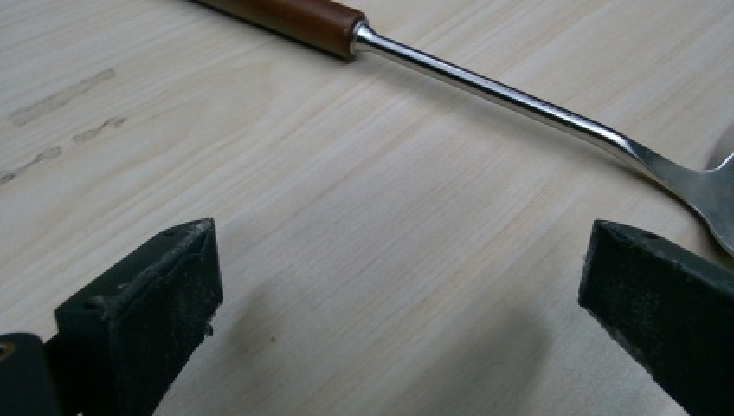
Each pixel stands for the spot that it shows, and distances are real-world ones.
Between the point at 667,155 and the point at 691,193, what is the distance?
0.019m

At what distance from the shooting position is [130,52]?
156mm

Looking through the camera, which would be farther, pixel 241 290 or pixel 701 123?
pixel 701 123

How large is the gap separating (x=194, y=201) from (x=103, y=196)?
3.1cm

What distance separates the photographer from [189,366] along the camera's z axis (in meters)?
0.101

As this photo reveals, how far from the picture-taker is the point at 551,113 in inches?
5.16

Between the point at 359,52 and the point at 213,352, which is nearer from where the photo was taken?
the point at 213,352

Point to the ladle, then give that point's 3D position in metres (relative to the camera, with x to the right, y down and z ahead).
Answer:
[483, 85], at (0.042, -0.045, 0.136)

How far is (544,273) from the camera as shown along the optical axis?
11.4 cm

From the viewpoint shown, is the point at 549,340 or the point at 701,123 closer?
the point at 549,340

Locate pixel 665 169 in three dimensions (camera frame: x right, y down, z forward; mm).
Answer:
(100, -13, 124)

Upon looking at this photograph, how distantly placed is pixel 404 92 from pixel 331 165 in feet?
0.142

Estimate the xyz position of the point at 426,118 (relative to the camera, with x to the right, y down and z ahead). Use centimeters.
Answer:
(2.2, -3.4, 14.1)

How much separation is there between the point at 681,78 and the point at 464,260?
0.124 meters

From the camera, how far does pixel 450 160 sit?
13.2 cm

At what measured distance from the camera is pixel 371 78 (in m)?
0.150

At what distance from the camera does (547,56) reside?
157 millimetres

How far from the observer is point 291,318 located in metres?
0.108
